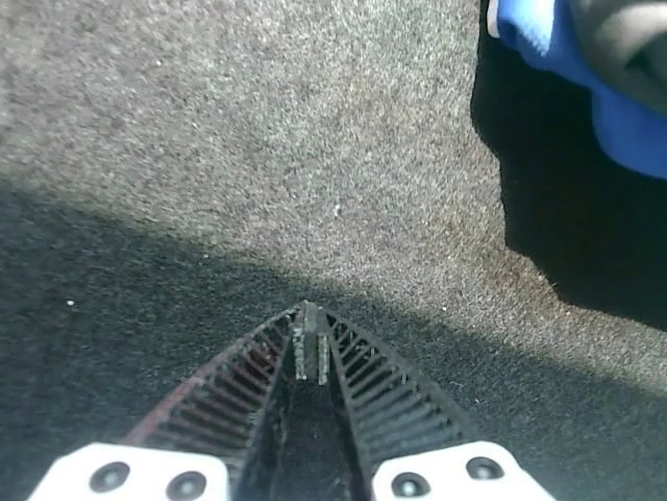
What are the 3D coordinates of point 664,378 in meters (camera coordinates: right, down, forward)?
(0.144, 0.057, 0.203)

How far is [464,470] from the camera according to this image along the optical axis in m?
0.075

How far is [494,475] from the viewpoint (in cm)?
7.6

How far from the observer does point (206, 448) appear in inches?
3.27

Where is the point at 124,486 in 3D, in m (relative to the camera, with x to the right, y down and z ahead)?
(-0.031, 0.036, 0.071)

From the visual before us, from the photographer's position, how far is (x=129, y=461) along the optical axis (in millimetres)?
75

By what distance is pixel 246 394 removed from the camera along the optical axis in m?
0.097

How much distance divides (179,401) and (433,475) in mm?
49

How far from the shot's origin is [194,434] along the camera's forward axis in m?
0.086

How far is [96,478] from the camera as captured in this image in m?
0.073

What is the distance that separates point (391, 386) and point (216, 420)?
1.42 inches

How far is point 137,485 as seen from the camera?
7.1 centimetres

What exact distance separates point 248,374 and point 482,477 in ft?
0.165

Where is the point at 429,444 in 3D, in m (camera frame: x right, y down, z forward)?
(0.018, 0.035, 0.085)

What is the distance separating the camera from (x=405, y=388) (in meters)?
0.099
